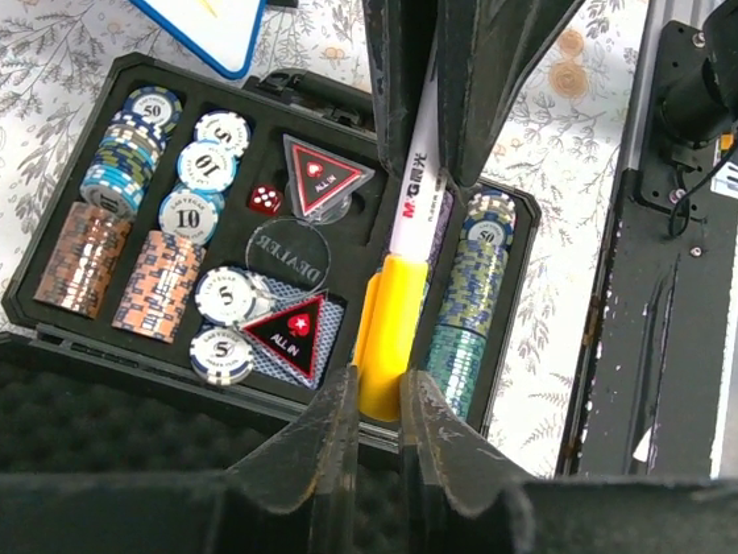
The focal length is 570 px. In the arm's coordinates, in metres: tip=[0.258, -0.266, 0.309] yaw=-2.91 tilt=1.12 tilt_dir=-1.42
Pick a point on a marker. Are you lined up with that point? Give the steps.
Marker: pixel (397, 285)
Going straight down, the gripper lands at: (385, 383)
Gap right in the picture ≈ 0.000 m
Gap up in the picture ≈ 0.022 m
Picture right, in the arm's axes = (cos(yaw), sin(yaw)) = (cos(-2.91), sin(-2.91)) = (-0.973, -0.230)
Picture up, in the arm's axes = (-sin(yaw), cos(yaw)) = (0.230, -0.973)
Move = gap right × picture right + gap up × picture up = 0.000 × (-0.973, -0.230) + 0.022 × (0.230, -0.973) = (0.005, -0.021) m
Target = tip + move = (0.258, -0.266) + (0.005, -0.021) = (0.263, -0.287) m
Distance to move = √(0.005² + (-0.021)²) = 0.022 m
Lined up (within 0.02 m)? 0.022 ≥ 0.02, so no
